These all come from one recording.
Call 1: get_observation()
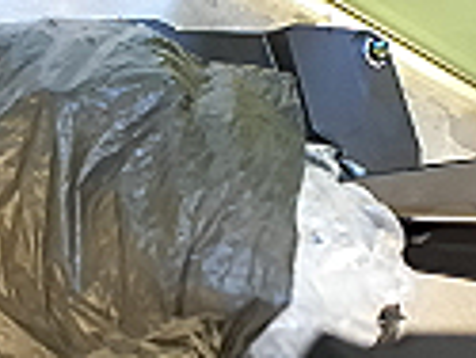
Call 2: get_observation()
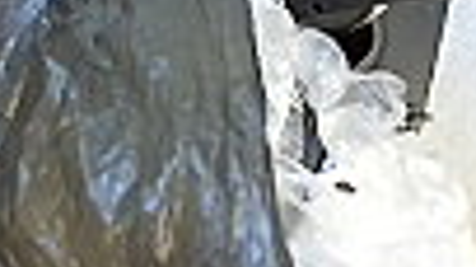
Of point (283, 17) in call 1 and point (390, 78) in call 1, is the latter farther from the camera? nope
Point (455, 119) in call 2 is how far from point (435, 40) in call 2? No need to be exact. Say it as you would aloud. fifty-five centimetres
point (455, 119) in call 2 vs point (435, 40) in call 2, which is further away point (455, 119) in call 2
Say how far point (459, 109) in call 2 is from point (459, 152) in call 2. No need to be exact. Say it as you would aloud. ten centimetres
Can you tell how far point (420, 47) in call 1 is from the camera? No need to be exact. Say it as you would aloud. one hundred nine centimetres
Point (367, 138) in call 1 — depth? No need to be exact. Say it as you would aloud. sixty-one centimetres
